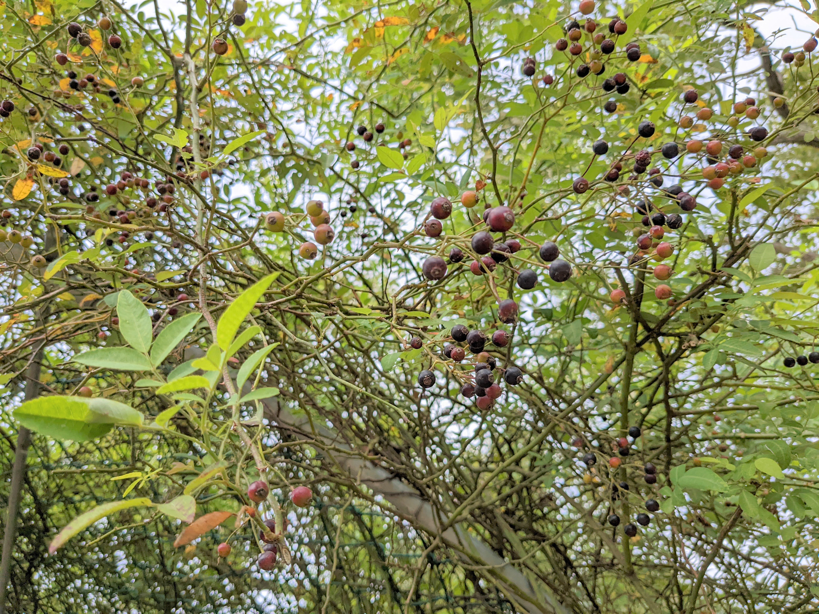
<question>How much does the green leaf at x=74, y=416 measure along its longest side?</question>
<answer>0.045 metres</answer>
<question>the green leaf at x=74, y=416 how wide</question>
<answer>0.016 metres</answer>
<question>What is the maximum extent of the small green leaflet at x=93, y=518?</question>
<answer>0.035 metres</answer>
